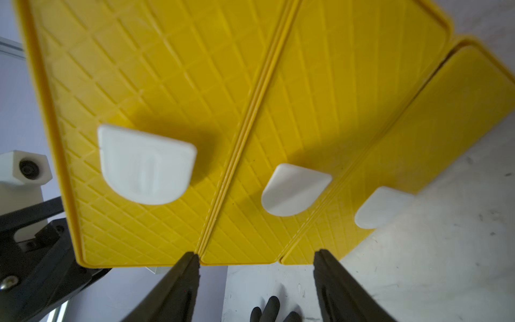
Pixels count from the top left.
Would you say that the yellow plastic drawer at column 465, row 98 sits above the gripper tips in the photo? Yes.
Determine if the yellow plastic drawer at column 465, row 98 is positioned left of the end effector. no
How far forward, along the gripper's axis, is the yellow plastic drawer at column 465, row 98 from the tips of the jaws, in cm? 3.6 cm forward.
